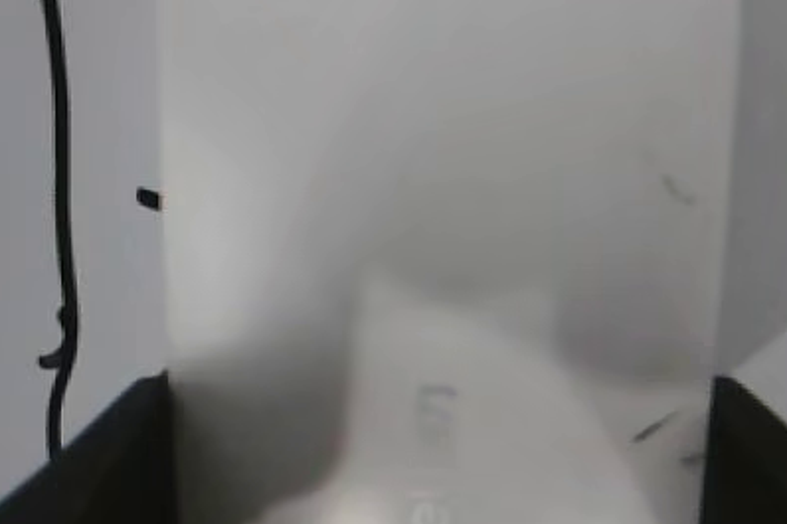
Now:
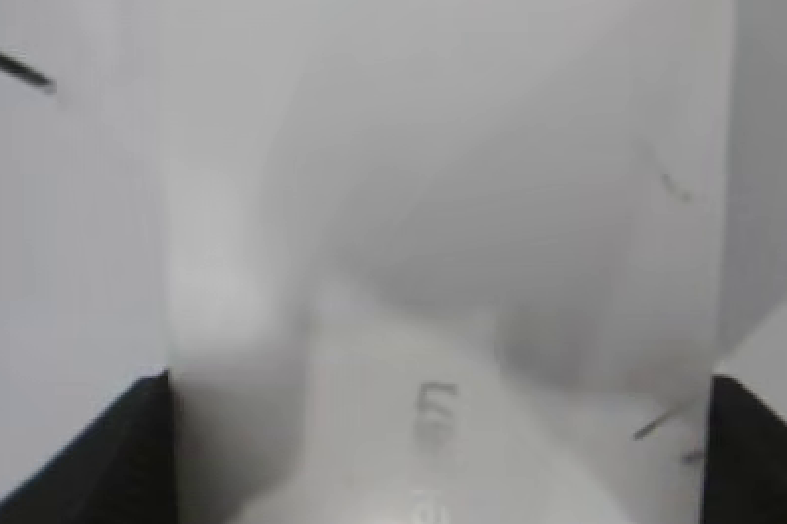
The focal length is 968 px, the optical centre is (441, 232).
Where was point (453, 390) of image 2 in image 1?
moved
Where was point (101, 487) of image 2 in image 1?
on the gripper
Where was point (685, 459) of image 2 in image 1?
moved
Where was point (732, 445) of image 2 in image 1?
on the gripper
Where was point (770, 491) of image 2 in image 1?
on the gripper
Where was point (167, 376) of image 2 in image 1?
on the gripper
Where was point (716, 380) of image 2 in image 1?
on the gripper
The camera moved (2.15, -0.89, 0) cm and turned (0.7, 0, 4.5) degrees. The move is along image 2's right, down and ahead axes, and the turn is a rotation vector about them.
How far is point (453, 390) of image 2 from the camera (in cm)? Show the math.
Same point in image 1: it moved, so can't triangulate
Depth by eye ~ 10.8 cm
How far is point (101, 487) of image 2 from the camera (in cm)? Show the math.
Same point in image 1: it moves with the camera, so can't triangulate
Depth by eye ~ 8.9 cm
